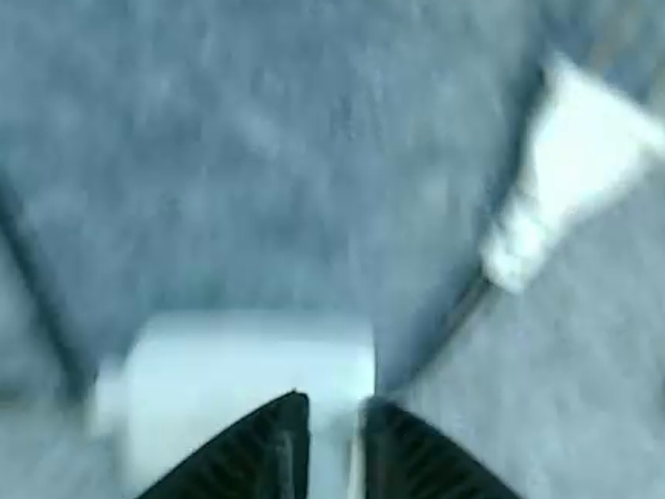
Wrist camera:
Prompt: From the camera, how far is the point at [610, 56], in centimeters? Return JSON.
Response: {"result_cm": 10.6}

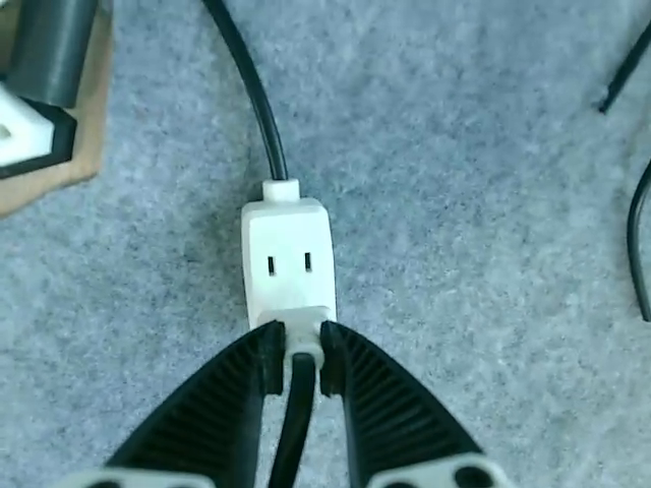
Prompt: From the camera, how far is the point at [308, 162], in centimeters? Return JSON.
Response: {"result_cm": 13.9}

